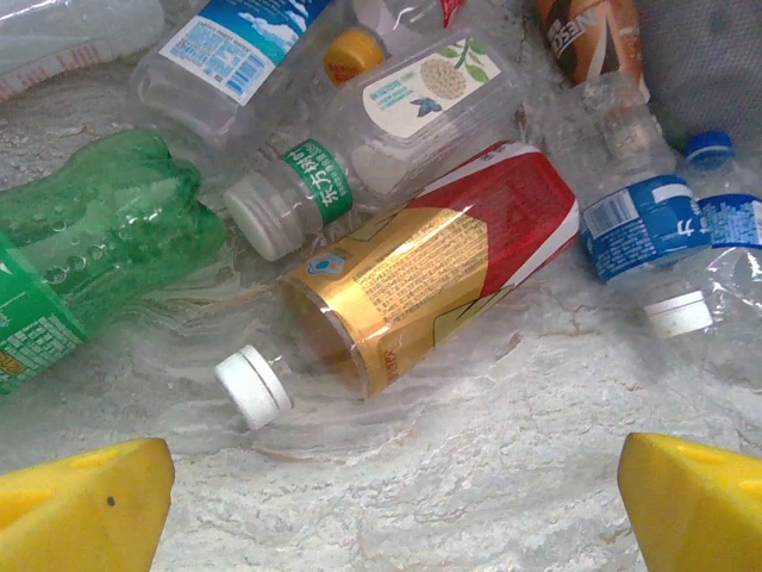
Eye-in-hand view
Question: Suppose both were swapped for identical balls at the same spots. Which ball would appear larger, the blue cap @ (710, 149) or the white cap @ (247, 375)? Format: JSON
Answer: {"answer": "the white cap"}

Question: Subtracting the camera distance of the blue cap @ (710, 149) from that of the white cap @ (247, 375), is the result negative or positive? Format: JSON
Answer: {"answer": "negative"}

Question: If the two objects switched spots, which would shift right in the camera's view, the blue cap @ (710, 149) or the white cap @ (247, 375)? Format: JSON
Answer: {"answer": "the white cap"}

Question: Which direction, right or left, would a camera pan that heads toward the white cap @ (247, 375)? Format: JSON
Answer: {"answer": "left"}

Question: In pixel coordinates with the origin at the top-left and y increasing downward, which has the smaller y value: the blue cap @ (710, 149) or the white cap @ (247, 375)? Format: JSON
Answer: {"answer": "the blue cap"}

